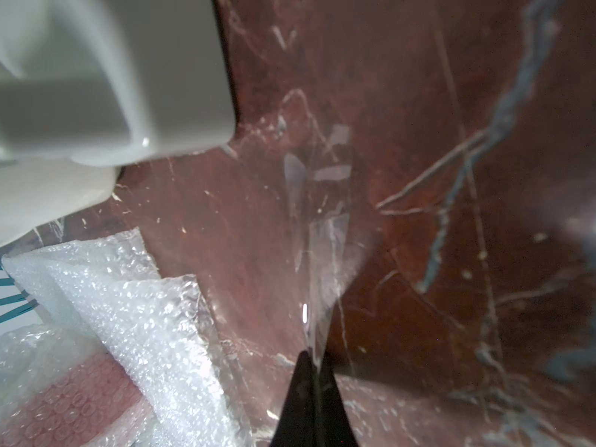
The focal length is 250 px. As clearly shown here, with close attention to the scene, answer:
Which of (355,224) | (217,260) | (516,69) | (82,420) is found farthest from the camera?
(82,420)

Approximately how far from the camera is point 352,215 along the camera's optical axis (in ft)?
0.207

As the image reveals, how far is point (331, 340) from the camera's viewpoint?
0.088m

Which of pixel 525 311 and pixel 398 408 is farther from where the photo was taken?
pixel 398 408

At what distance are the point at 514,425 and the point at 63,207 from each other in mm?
162

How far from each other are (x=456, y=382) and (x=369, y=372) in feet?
0.087

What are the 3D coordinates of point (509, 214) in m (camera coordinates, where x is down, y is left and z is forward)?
(-0.002, -0.040, 0.045)

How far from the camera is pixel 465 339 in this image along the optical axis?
0.060 metres

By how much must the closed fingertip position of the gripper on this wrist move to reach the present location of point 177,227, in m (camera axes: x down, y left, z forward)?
(-0.048, 0.058, 0.016)

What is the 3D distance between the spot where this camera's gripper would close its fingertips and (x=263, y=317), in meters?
0.025

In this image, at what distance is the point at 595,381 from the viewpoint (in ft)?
0.158

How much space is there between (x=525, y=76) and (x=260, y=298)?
95 millimetres

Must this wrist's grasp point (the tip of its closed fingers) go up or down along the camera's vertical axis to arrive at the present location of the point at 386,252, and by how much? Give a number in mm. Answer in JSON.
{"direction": "up", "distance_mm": 43}

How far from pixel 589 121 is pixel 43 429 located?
344 mm

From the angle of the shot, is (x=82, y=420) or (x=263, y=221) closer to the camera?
(x=263, y=221)

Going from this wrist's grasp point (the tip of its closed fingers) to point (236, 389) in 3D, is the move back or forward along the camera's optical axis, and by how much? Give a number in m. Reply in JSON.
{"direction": "forward", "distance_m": 0.056}

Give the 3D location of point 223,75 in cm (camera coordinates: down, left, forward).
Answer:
(-3.4, 1.8, 6.3)

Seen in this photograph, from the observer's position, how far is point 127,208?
0.430ft

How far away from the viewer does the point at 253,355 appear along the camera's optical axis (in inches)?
4.89

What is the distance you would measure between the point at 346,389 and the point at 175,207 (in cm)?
9.5

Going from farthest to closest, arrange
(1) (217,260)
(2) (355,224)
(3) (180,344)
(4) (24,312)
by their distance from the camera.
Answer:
(4) (24,312) → (3) (180,344) → (1) (217,260) → (2) (355,224)

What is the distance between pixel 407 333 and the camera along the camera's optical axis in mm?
69

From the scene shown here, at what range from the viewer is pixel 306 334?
0.095 meters

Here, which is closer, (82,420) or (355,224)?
(355,224)

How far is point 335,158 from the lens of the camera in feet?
0.195

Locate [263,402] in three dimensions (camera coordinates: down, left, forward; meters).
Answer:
(0.092, 0.019, 0.141)
